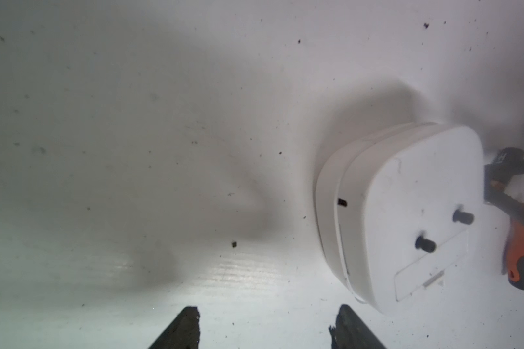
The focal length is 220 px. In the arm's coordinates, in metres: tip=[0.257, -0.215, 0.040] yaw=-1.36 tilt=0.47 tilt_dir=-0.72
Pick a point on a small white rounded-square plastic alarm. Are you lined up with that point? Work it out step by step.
Small white rounded-square plastic alarm: at (399, 203)
Where the gripper would land: (247, 276)
Gap right in the picture ≈ 0.061 m
Gap up in the picture ≈ 0.043 m
Picture right, in the arm's axes = (cos(yaw), sin(yaw)) = (cos(-1.36), sin(-1.36)) = (0.209, -0.978)
Picture up, in the arm's axes = (-sin(yaw), cos(yaw)) = (0.978, 0.209)
Move = gap right × picture right + gap up × picture up = 0.061 × (0.209, -0.978) + 0.043 × (0.978, 0.209) = (0.055, -0.051) m
Target = tip + move = (0.257, -0.215) + (0.055, -0.051) = (0.312, -0.266) m
Length of the move = √(0.055² + (-0.051)²) = 0.075 m
Lined up (within 0.02 m)? 0.075 ≥ 0.02, so no
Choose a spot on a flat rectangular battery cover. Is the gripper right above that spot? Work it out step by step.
Flat rectangular battery cover: at (433, 266)
Where the gripper would land: (247, 276)
Gap right in the picture ≈ 0.093 m
Gap up in the picture ≈ 0.007 m
Picture right, in the arm's axes = (cos(yaw), sin(yaw)) = (cos(-1.36), sin(-1.36)) = (0.209, -0.978)
Picture up, in the arm's axes = (-sin(yaw), cos(yaw)) = (0.978, 0.209)
Move = gap right × picture right + gap up × picture up = 0.093 × (0.209, -0.978) + 0.007 × (0.978, 0.209) = (0.026, -0.089) m
Target = tip + move = (0.257, -0.215) + (0.026, -0.089) = (0.283, -0.304) m
Length of the move = √(0.026² + (-0.089)²) = 0.093 m
Lined up (within 0.02 m)? 0.093 ≥ 0.02, so no
